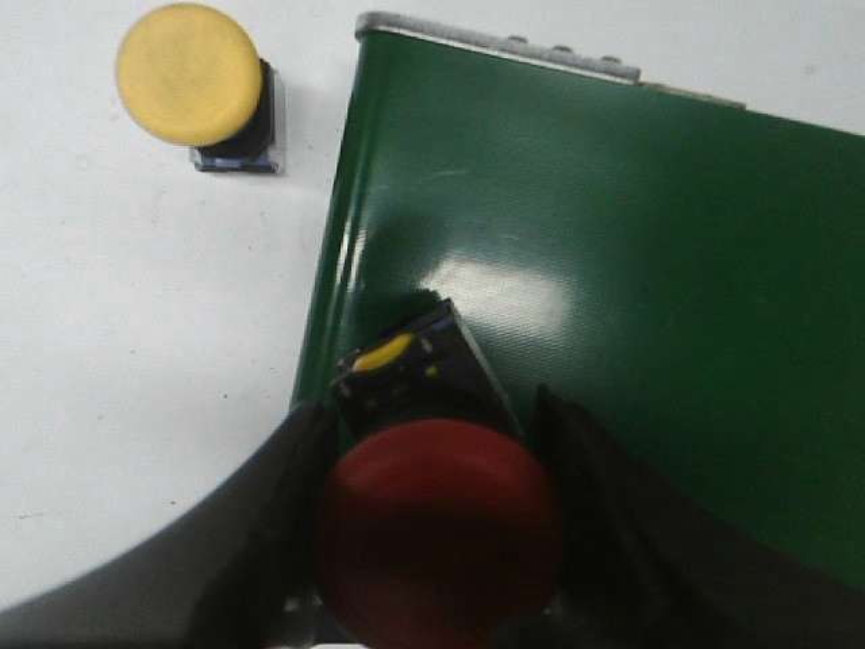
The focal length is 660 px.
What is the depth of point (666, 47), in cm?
25.7
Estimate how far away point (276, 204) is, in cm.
25.2
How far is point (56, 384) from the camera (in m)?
0.249
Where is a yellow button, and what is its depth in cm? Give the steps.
Position in the image: (187, 61)
Edge pixels: (116, 75), (261, 75)
Size in pixels = 261 - 116 = 145 px
Physical size ~ 3.8 cm
Depth = focal length * physical size / size in pixels = 660 * 3.8 / 145 = 17.3 cm
